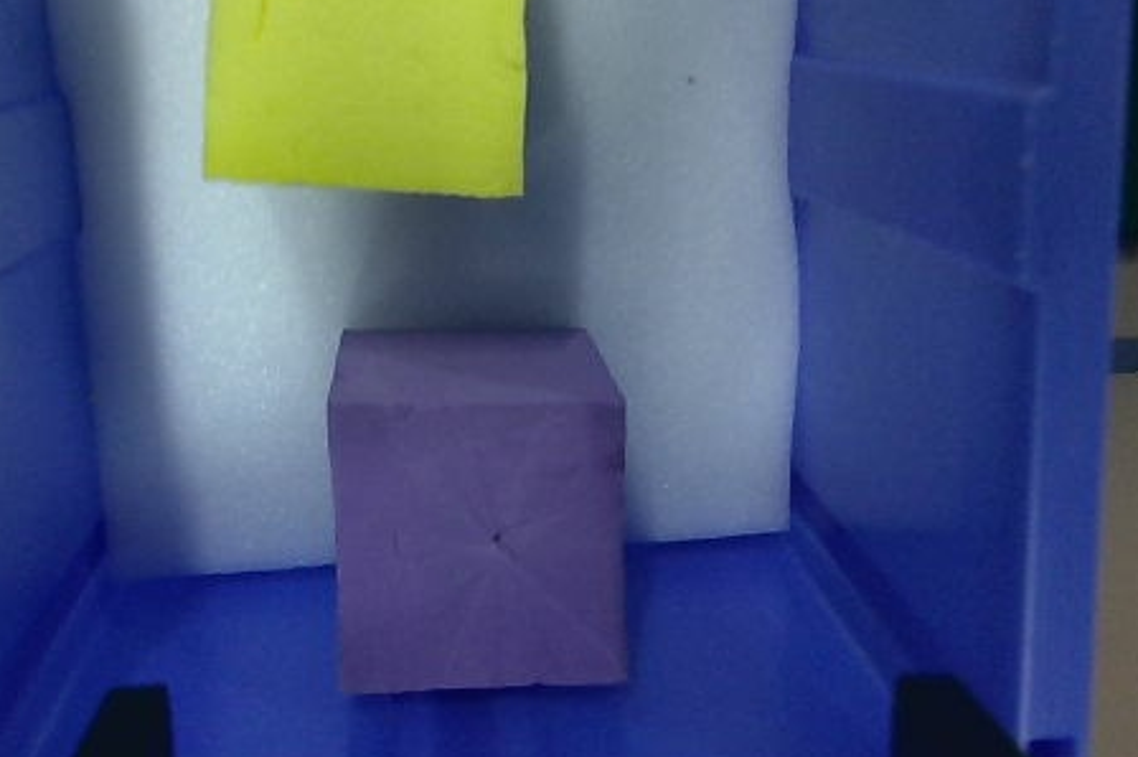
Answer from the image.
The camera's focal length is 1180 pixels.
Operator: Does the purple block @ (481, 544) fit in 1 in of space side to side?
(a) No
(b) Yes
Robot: (a) No
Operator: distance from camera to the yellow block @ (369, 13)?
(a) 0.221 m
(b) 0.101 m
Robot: (a) 0.221 m
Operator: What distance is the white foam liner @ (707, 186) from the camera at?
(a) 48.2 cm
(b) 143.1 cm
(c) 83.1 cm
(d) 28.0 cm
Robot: (d) 28.0 cm
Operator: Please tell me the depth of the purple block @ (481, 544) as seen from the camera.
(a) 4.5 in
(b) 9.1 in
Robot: (b) 9.1 in
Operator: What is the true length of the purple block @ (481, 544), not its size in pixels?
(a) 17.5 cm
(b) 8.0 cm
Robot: (b) 8.0 cm
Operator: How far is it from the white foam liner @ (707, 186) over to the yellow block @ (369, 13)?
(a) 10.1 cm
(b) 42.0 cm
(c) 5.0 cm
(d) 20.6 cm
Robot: (a) 10.1 cm
